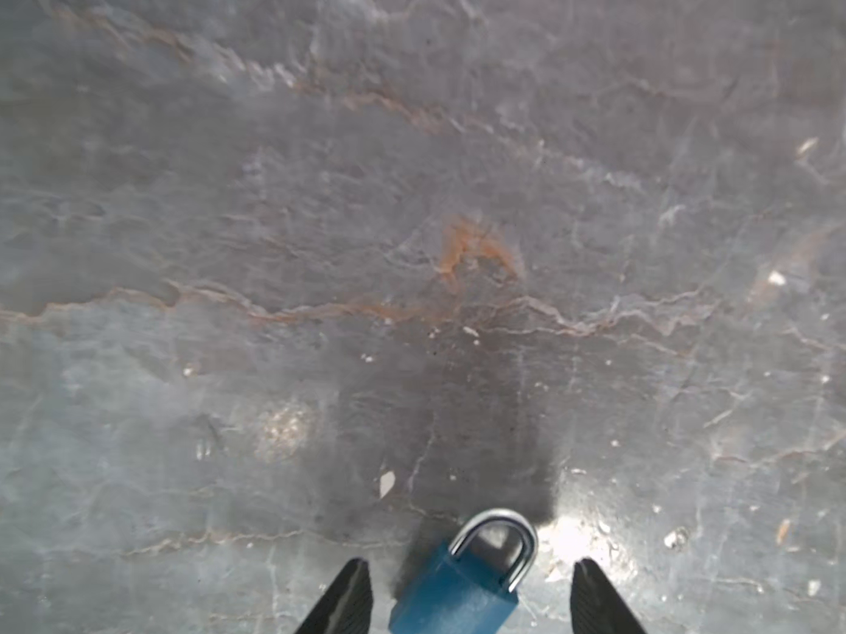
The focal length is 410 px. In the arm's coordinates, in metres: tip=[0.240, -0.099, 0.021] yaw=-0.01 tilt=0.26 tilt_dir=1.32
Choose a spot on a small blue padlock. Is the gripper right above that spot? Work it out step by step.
Small blue padlock: at (455, 607)
Spot straight below the gripper: (461, 554)
Error right in the image: about -0.002 m
Error up in the image: about -0.011 m
Image right, in the arm's axes = (cos(yaw), sin(yaw)) = (cos(-0.01), sin(-0.01)) = (1.000, -0.010)
Image up, in the arm's axes = (-sin(yaw), cos(yaw)) = (0.010, 1.000)
Move = error right * image right + error up * image up = -0.002 * (1.000, -0.010) + (-0.011) * (0.010, 1.000) = (-0.002, -0.011) m
New position = tip + move = (0.240, -0.099) + (-0.002, -0.011) = (0.238, -0.110) m
Distance to move = sqrt((-0.002)^2 + (-0.011)^2) = 0.011 m
Lined up (within 0.02 m)? 0.011 < 0.02, so yes
